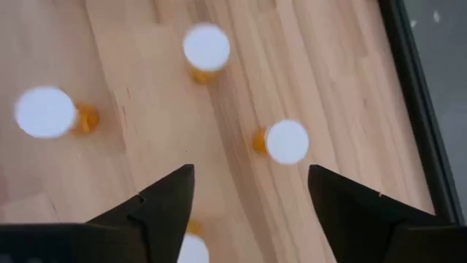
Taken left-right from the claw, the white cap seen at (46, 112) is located 17 cm left.
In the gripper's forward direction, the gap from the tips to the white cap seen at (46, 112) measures 10 cm.
